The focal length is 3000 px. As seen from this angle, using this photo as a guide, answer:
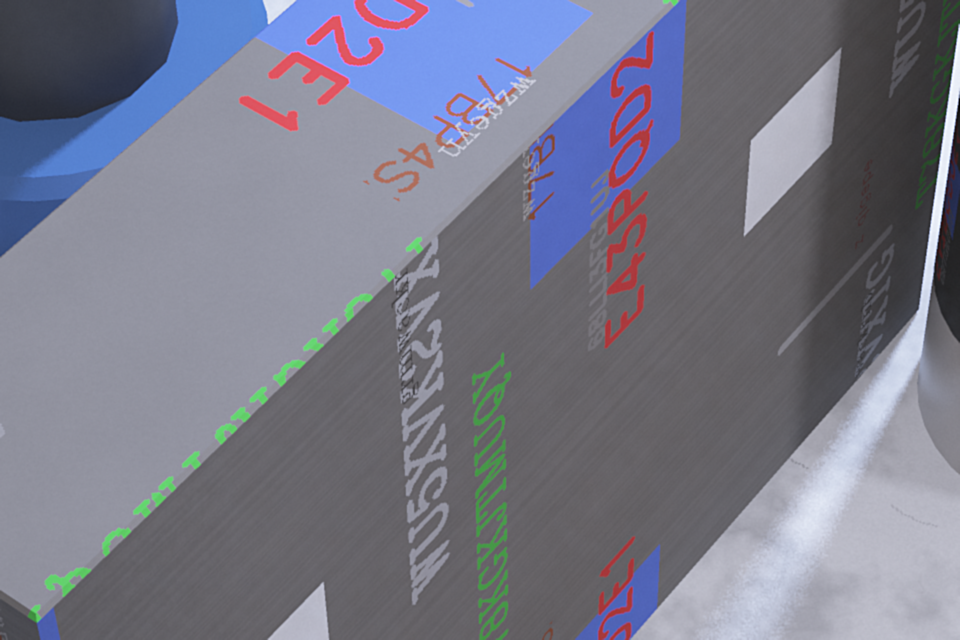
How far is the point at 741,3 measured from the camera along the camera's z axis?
1.803ft

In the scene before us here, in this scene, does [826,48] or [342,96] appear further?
[826,48]

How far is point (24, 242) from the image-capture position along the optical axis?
0.490 m

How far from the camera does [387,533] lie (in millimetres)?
529

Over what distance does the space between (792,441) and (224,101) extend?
0.224 m

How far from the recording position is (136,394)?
0.469m

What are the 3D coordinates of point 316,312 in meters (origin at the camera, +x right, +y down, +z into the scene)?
(-0.026, -0.001, 0.479)

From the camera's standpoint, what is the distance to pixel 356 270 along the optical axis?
48.5 cm

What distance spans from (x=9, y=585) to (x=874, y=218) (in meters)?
0.278

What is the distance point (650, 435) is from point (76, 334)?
170mm

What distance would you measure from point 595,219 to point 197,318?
9.2 cm

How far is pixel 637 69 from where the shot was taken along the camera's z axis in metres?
0.525

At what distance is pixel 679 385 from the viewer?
0.614 metres

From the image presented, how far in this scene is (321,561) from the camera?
1.680 feet

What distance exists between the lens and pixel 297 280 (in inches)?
19.04

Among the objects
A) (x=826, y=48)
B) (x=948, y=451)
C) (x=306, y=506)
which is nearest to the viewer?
(x=306, y=506)

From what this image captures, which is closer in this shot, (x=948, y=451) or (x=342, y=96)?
(x=342, y=96)

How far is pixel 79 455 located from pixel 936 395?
0.922ft

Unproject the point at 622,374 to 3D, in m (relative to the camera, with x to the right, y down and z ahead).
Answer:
(0.028, 0.011, 0.586)

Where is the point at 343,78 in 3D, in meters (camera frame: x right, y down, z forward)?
(-0.023, -0.041, 0.514)

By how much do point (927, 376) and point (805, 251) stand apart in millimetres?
69

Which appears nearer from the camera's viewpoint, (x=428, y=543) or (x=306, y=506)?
(x=306, y=506)

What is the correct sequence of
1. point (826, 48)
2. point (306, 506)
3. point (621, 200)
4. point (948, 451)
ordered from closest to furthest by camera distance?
point (306, 506)
point (621, 200)
point (826, 48)
point (948, 451)
